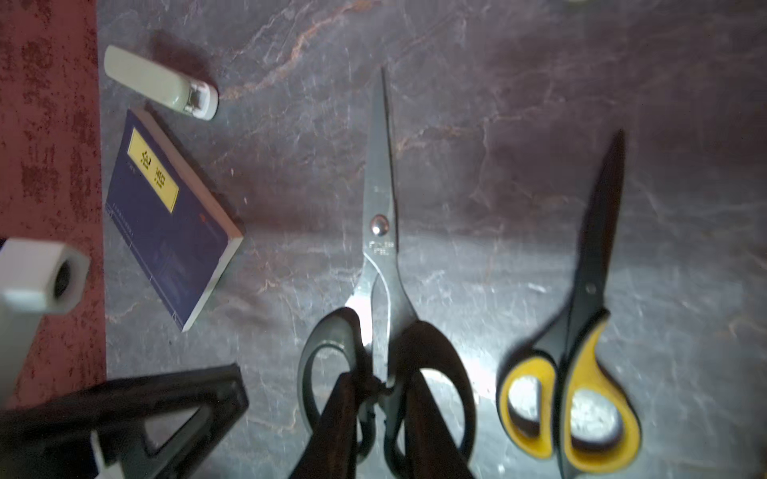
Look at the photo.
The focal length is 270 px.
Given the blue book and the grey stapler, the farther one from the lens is the blue book.
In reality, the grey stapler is 1.1 inches wide.
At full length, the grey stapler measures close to 4.2 inches.
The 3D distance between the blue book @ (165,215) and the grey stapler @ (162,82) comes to 4.6 inches.
